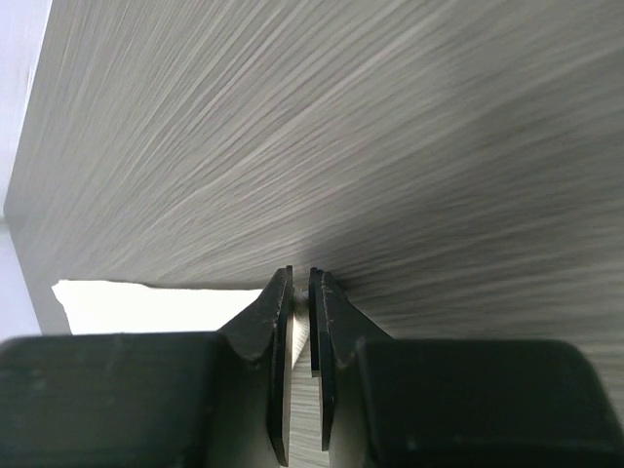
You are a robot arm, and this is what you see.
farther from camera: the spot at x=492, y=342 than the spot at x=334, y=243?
no
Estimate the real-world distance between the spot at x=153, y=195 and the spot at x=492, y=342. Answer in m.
0.243m
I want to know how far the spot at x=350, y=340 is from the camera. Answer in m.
0.079m
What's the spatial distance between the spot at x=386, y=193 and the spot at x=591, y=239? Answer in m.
0.057m
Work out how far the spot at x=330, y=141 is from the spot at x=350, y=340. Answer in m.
0.079m
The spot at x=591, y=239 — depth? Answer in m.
0.088m
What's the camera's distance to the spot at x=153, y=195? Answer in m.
0.243m
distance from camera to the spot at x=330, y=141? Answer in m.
0.136m
